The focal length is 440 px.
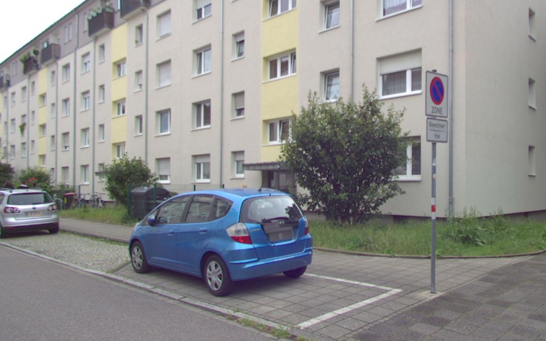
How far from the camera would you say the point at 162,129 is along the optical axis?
26.9 metres

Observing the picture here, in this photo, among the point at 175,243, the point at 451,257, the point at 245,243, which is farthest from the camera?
the point at 451,257

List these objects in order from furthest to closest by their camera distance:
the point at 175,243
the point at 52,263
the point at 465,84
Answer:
the point at 465,84 → the point at 52,263 → the point at 175,243

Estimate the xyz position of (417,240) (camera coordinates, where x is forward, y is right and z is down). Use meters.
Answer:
(9.38, 3.20, 1.51)

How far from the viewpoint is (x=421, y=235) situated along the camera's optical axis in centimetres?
964

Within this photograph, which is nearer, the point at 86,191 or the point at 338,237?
the point at 338,237

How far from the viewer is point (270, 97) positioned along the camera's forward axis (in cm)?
1912

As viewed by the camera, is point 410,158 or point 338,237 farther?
point 410,158

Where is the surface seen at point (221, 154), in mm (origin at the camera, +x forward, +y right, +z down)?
(21572, -2437, -749)

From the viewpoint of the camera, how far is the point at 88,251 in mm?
11768

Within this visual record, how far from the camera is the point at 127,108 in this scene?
29432mm

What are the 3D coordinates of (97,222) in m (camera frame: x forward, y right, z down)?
(19.34, -7.36, 2.17)

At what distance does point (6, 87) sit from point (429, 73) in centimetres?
5561

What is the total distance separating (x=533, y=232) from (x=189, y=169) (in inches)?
676

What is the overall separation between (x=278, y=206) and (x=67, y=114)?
35632 mm

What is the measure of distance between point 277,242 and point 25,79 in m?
48.8

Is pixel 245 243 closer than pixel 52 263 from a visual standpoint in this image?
Yes

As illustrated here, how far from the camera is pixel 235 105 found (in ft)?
70.0

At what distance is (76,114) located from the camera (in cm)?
3598

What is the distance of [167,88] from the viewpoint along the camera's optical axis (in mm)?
25692

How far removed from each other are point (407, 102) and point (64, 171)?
3271 cm

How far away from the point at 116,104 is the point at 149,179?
10372 mm

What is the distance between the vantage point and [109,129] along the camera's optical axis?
31488 mm
